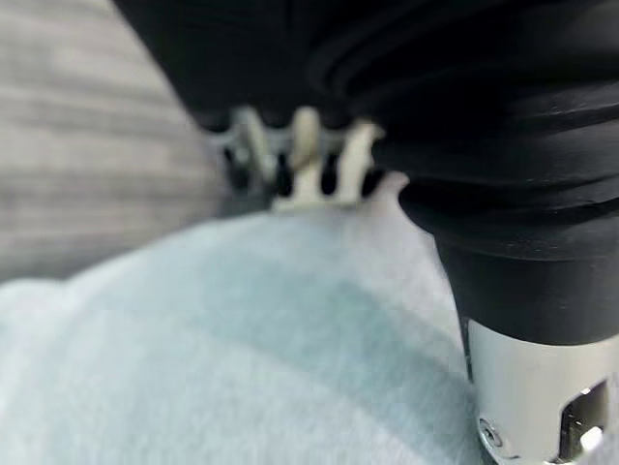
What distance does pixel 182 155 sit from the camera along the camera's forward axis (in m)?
0.375

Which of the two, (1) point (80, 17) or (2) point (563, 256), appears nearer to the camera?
(2) point (563, 256)

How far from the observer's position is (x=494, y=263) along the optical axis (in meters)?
0.081

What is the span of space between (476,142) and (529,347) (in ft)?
0.211

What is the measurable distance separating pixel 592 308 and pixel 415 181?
0.065 meters

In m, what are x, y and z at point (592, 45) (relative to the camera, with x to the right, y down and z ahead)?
(0.045, -0.033, 0.048)

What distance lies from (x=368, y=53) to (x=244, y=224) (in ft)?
0.567

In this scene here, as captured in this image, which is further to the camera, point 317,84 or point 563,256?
point 317,84

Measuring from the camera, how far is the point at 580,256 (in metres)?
0.064

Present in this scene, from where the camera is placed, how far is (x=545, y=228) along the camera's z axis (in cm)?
6.5

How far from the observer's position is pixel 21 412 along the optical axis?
0.149 metres

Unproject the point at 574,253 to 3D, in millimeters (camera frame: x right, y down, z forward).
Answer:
(54, 1, 64)

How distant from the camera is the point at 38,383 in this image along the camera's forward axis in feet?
0.518

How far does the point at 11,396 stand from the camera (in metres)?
0.155

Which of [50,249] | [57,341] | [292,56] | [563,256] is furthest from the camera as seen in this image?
[50,249]

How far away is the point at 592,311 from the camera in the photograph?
0.291 ft

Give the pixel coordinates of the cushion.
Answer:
(243, 350)

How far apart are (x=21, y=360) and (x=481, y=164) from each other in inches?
9.38
